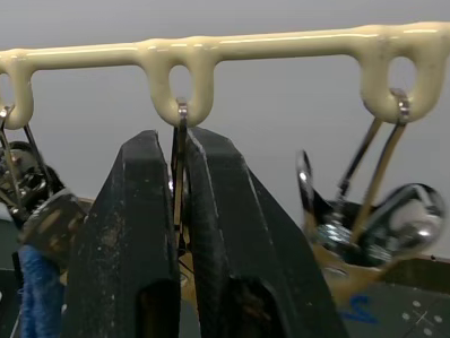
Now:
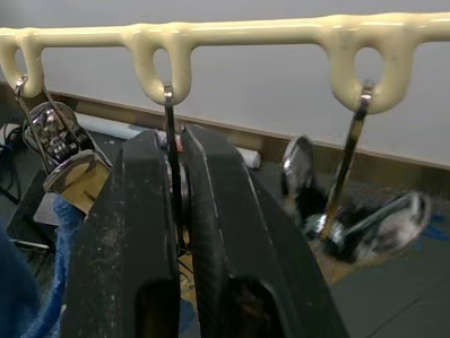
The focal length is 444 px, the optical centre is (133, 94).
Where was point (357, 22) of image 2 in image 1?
moved
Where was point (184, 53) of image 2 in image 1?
moved
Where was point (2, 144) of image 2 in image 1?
out of view
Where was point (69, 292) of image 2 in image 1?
on the gripper
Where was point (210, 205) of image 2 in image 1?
on the gripper
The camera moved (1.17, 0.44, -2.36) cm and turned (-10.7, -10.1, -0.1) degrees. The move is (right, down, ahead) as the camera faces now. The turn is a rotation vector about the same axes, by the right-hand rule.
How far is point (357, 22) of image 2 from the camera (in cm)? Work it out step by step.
Same point in image 1: it moved, so can't triangulate
Depth by eye ≈ 8.9 cm
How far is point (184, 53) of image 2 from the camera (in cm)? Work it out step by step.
Same point in image 1: it moved, so can't triangulate
Depth by eye ≈ 10.5 cm
